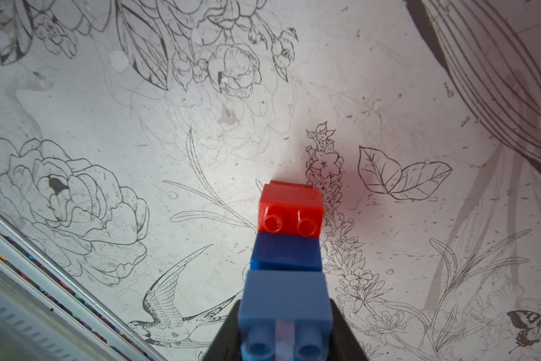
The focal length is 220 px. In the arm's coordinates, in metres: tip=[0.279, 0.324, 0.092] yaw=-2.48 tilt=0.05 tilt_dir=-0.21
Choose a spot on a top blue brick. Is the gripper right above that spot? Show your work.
Top blue brick: pixel (286, 300)
Where the gripper would land: (285, 313)
Gap right in the picture ≈ 0.001 m
Gap up in the picture ≈ 0.021 m
Picture right, in the arm's axes = (cos(yaw), sin(yaw)) = (cos(-2.48), sin(-2.48)) = (-0.789, -0.614)
Picture up, in the arm's axes = (-sin(yaw), cos(yaw)) = (0.614, -0.789)
Move = gap right × picture right + gap up × picture up = 0.001 × (-0.789, -0.614) + 0.021 × (0.614, -0.789) = (0.012, -0.017) m
New position = tip + move = (0.279, 0.324) + (0.012, -0.017) = (0.291, 0.307) m
Length of the move = √(0.012² + (-0.017)²) = 0.021 m
Lined up (within 0.02 m)? 0.021 ≥ 0.02, so no
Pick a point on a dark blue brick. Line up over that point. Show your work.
Dark blue brick: pixel (286, 256)
Where the gripper would land: (285, 313)
Gap right in the picture ≈ 0.000 m
Gap up in the picture ≈ 0.021 m
Picture right, in the arm's axes = (cos(yaw), sin(yaw)) = (cos(-2.48), sin(-2.48)) = (-0.789, -0.614)
Picture up, in the arm's axes = (-sin(yaw), cos(yaw)) = (0.614, -0.789)
Move = gap right × picture right + gap up × picture up = 0.000 × (-0.789, -0.614) + 0.021 × (0.614, -0.789) = (0.013, -0.017) m
New position = tip + move = (0.279, 0.324) + (0.013, -0.017) = (0.292, 0.307) m
Length of the move = √(0.013² + (-0.017)²) = 0.021 m
Lined up to begin with (within 0.02 m)? 0.021 ≥ 0.02, so no
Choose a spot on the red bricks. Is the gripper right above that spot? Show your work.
Red bricks: pixel (292, 207)
Where the gripper would land: (285, 313)
Gap right in the picture ≈ 0.001 m
Gap up in the picture ≈ 0.034 m
Picture right, in the arm's axes = (cos(yaw), sin(yaw)) = (cos(-2.48), sin(-2.48)) = (-0.789, -0.614)
Picture up, in the arm's axes = (-sin(yaw), cos(yaw)) = (0.614, -0.789)
Move = gap right × picture right + gap up × picture up = 0.001 × (-0.789, -0.614) + 0.034 × (0.614, -0.789) = (0.020, -0.027) m
New position = tip + move = (0.279, 0.324) + (0.020, -0.027) = (0.299, 0.297) m
Length of the move = √(0.020² + (-0.027)²) = 0.034 m
Lined up (within 0.02 m)? 0.034 ≥ 0.02, so no
